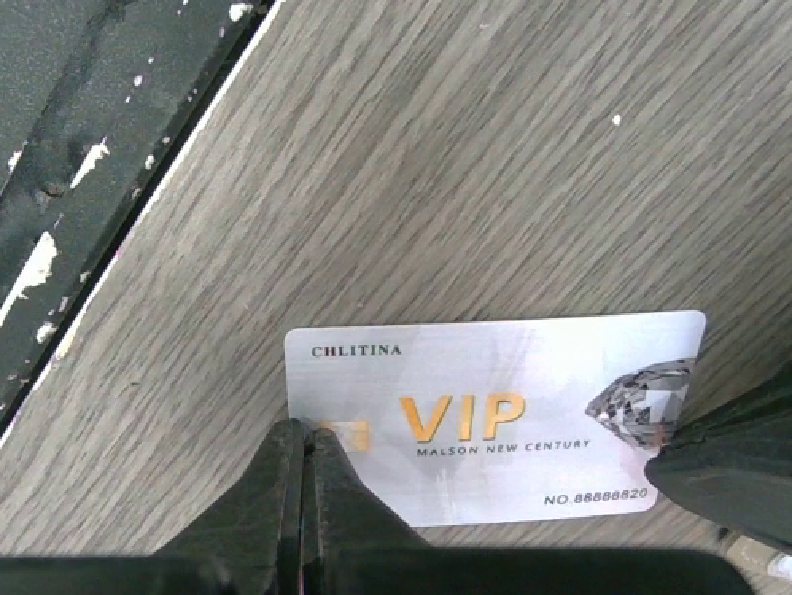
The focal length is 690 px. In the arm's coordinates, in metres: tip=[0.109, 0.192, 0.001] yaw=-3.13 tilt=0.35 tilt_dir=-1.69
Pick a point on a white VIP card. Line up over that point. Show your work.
White VIP card: pixel (501, 422)
Where the gripper would land: (303, 436)
Gap right in the image ~ 0.043 m
Gap up in the image ~ 0.004 m
Image right, in the arm's axes = (cos(yaw), sin(yaw)) = (cos(-3.13), sin(-3.13)) = (-1.000, -0.012)
Image up, in the arm's axes = (-sin(yaw), cos(yaw)) = (0.012, -1.000)
Move = gap right * image right + gap up * image up = 0.043 * (-1.000, -0.012) + 0.004 * (0.012, -1.000) = (-0.043, -0.005) m
Goal = tip + move = (0.109, 0.192) + (-0.043, -0.005) = (0.066, 0.187) m
Length of the move = sqrt((-0.043)**2 + (-0.005)**2) = 0.043 m
Lined up before the move (within 0.02 m)? 0.043 >= 0.02, so no
